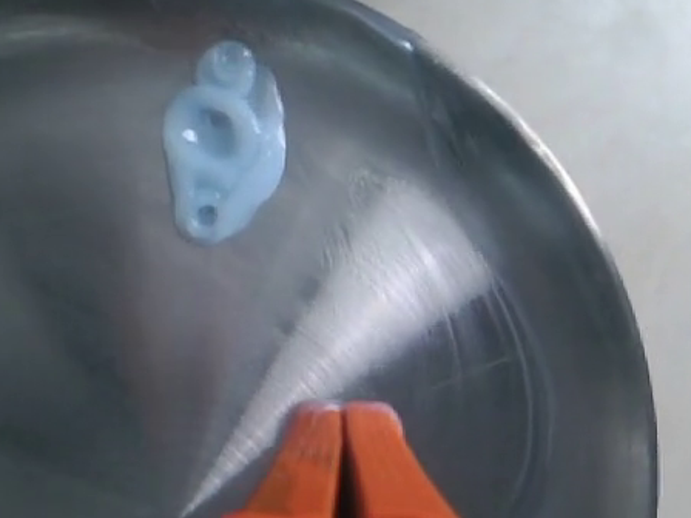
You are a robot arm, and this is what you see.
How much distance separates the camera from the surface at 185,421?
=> About 18.6 cm
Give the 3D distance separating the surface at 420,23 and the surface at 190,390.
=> About 11.2 cm
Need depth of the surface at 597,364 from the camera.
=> About 21.6 cm
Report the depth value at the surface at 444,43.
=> About 20.4 cm
